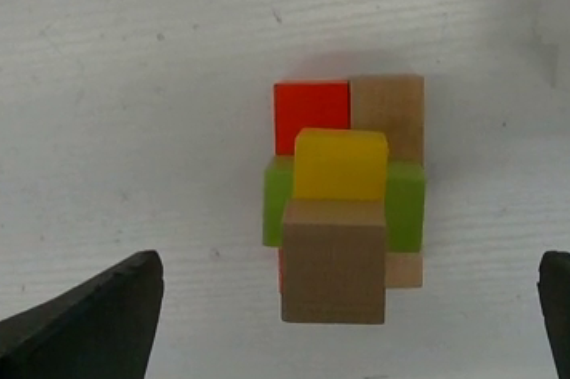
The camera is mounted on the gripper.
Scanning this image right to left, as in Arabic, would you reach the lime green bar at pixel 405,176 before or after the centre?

Before.

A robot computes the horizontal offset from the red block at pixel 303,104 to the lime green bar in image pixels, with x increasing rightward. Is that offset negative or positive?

Positive.

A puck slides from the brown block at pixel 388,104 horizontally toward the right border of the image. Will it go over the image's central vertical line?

No.

